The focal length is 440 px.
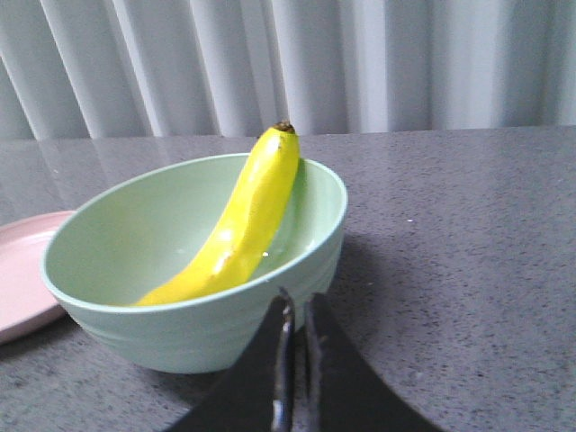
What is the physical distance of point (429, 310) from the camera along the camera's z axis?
1.038ft

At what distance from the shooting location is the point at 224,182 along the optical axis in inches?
14.95

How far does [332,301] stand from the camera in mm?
339

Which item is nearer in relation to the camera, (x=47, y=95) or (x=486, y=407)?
(x=486, y=407)

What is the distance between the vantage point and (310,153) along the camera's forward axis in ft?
2.023

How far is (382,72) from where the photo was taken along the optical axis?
0.610m

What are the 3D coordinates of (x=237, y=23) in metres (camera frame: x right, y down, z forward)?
(-0.080, -0.270, 0.655)

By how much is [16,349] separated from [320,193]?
26.3cm

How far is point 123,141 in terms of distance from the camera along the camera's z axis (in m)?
0.801

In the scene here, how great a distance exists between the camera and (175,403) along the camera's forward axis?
0.906 ft

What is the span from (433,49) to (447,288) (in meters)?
0.390

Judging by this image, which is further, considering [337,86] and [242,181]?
[337,86]

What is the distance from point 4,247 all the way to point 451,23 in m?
0.593

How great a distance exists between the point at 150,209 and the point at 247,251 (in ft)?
0.333

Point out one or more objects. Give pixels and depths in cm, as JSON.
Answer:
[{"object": "banana", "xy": [239, 225], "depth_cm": 32.8}, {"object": "pink plate", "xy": [22, 270], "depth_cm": 44.1}]

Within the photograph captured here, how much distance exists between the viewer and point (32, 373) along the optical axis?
0.317 meters

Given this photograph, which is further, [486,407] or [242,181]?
[242,181]

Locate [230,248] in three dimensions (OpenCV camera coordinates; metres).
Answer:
(-0.045, 0.031, 0.323)
